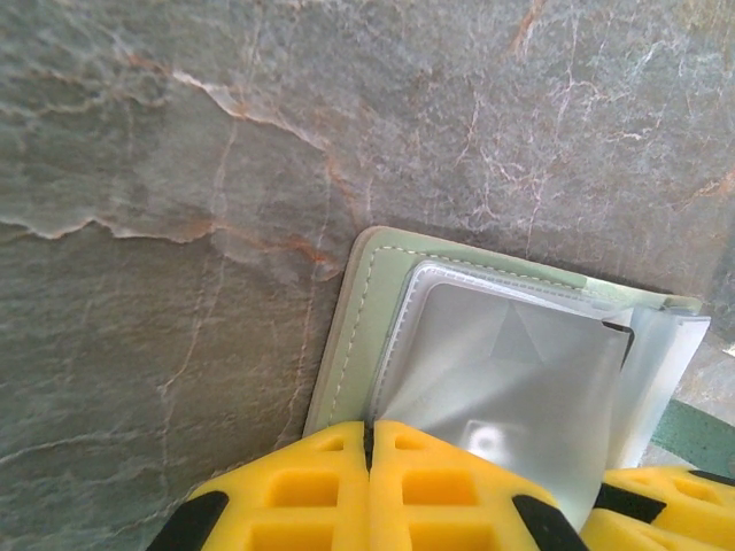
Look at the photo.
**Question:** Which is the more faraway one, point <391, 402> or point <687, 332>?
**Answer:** point <687, 332>

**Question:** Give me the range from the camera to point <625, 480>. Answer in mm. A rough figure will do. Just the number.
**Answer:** 117

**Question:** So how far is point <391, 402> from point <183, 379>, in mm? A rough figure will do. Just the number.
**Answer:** 40

